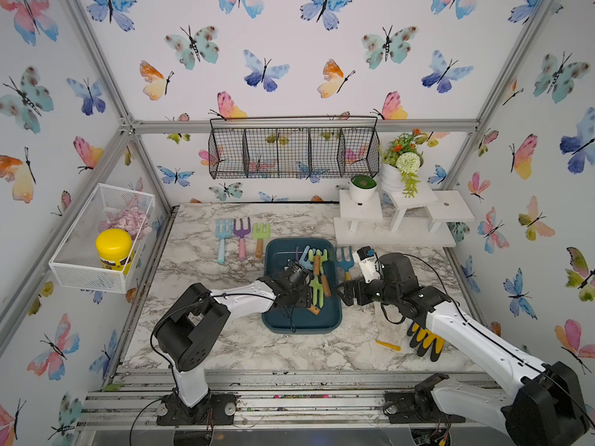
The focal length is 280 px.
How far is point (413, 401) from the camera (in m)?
0.751
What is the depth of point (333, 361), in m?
0.838
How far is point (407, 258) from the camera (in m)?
0.629
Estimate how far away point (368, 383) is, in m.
0.821
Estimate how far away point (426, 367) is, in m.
0.824
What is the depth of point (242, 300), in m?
0.570
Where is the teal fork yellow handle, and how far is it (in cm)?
(344, 263), 105.9 cm
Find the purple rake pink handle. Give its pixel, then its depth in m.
(241, 243), 1.102 m
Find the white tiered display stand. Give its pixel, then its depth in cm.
(414, 228), 113.2 cm
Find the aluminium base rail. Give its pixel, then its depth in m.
(320, 400), 0.779 m
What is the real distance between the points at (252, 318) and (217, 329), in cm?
45.2
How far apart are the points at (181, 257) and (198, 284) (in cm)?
60.3
